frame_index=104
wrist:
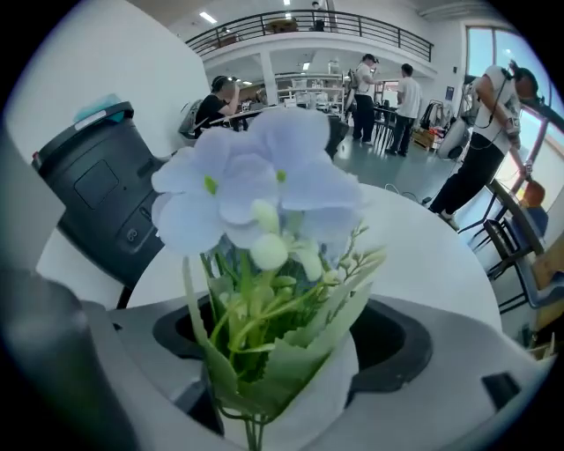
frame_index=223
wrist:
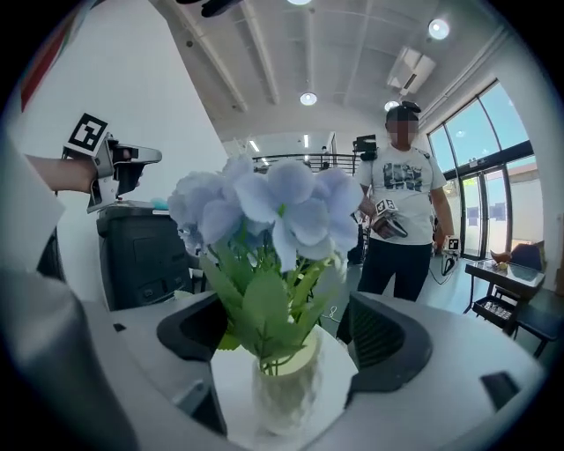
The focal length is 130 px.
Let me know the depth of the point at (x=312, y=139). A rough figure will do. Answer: The point at (x=312, y=139) sits about 5.68 m away.
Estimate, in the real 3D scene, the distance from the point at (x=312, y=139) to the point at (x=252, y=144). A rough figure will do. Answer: About 2.98 m, straight-line.
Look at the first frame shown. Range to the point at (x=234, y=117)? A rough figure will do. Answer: Roughly 1.03 m.
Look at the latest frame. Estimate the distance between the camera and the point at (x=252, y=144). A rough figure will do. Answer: About 6.05 m.
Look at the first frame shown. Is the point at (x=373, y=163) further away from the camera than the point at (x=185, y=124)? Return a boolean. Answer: true
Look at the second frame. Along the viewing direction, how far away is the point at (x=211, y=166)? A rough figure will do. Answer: Approximately 2.03 m.
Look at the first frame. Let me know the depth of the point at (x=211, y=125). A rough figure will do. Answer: The point at (x=211, y=125) sits about 1.14 m away.
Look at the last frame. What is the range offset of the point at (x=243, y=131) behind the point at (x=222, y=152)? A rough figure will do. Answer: It's 2.88 m deeper.
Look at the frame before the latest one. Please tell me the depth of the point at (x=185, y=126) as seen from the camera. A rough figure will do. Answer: Roughly 1.08 m.
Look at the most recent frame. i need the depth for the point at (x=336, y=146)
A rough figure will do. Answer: It's roughly 4.83 m from the lens.
